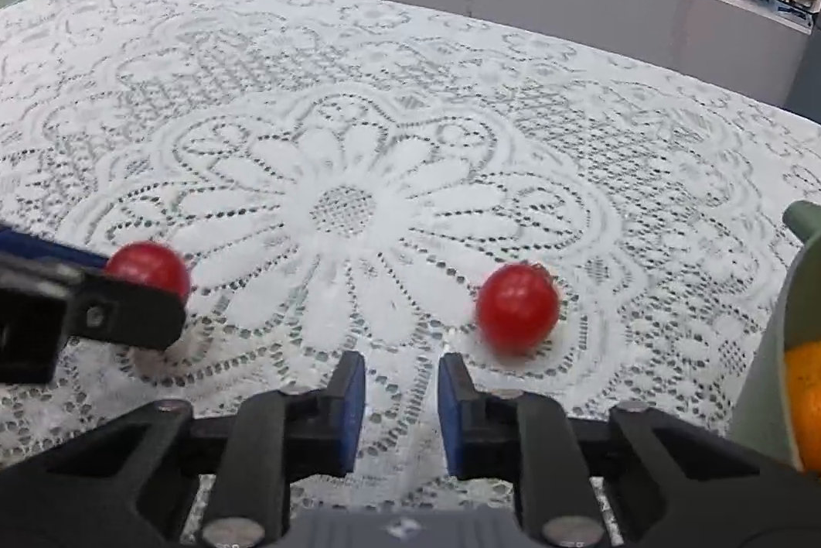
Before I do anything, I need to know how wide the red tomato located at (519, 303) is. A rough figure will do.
about 3 centimetres
